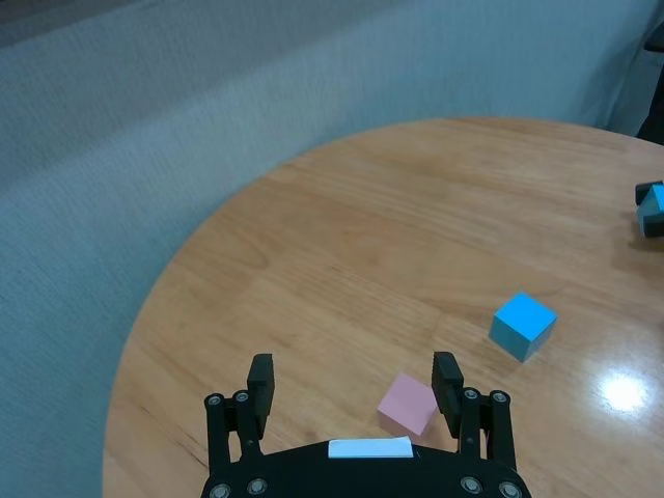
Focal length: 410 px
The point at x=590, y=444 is 0 centimeters above the table.
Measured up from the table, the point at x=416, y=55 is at 4 centimeters.
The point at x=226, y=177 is 2 centimeters above the table.
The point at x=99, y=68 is 17 centimeters above the table.
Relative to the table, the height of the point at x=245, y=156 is 3 centimeters.
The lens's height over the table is 28 centimeters.
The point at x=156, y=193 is 5 centimeters above the table.
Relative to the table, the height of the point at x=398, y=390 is 3 centimeters.
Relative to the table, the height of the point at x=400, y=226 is 0 centimeters.
